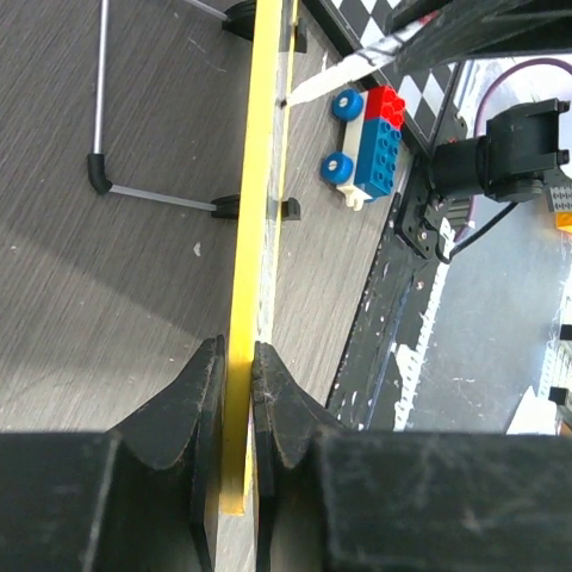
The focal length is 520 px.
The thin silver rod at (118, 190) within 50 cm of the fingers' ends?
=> yes
